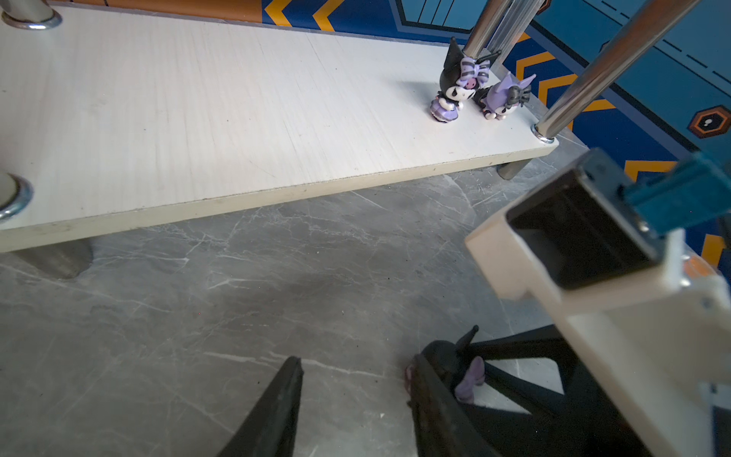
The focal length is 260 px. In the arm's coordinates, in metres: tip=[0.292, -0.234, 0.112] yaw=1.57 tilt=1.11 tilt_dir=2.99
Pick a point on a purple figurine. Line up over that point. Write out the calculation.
Purple figurine: pixel (498, 99)
Spot straight below the gripper: (315, 391)
Error right in the picture ≈ 0.160 m
Error up in the picture ≈ 0.248 m
Picture right, in the arm's axes = (cos(yaw), sin(yaw)) = (cos(1.57), sin(1.57)) = (0.001, 1.000)
Picture up, in the arm's axes = (-sin(yaw), cos(yaw)) = (-1.000, 0.001)
Move = error right * picture right + error up * picture up = 0.160 * (0.001, 1.000) + 0.248 * (-1.000, 0.001) = (-0.248, 0.160) m
Goal = tip + move = (0.292, -0.234) + (-0.248, 0.160) = (0.044, -0.074) m
Length of the move = sqrt((-0.248)^2 + 0.160^2) = 0.295 m
Lined up before the move (within 0.02 m)? 0.295 >= 0.02, so no
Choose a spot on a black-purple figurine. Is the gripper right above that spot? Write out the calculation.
Black-purple figurine: pixel (463, 78)
Spot straight below the gripper: (315, 391)
Error right in the picture ≈ 0.090 m
Error up in the picture ≈ 0.211 m
Picture right, in the arm's axes = (cos(yaw), sin(yaw)) = (cos(1.57), sin(1.57)) = (0.001, 1.000)
Picture up, in the arm's axes = (-sin(yaw), cos(yaw)) = (-1.000, 0.001)
Move = error right * picture right + error up * picture up = 0.090 * (0.001, 1.000) + 0.211 * (-1.000, 0.001) = (-0.211, 0.090) m
Goal = tip + move = (0.292, -0.234) + (-0.211, 0.090) = (0.081, -0.144) m
Length of the move = sqrt((-0.211)^2 + 0.090^2) = 0.229 m
Lined up (within 0.02 m)? 0.229 >= 0.02, so no
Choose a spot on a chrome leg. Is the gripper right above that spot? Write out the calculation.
Chrome leg: pixel (62, 261)
Spot straight below the gripper: (315, 391)
Error right in the picture ≈ -0.164 m
Error up in the picture ≈ 0.060 m
Picture right, in the arm's axes = (cos(yaw), sin(yaw)) = (cos(1.57), sin(1.57)) = (0.001, 1.000)
Picture up, in the arm's axes = (-sin(yaw), cos(yaw)) = (-1.000, 0.001)
Move = error right * picture right + error up * picture up = -0.164 * (0.001, 1.000) + 0.060 * (-1.000, 0.001) = (-0.060, -0.164) m
Goal = tip + move = (0.292, -0.234) + (-0.060, -0.164) = (0.232, -0.398) m
Length of the move = sqrt((-0.060)^2 + (-0.164)^2) = 0.175 m
Lined up (within 0.02 m)? 0.175 >= 0.02, so no
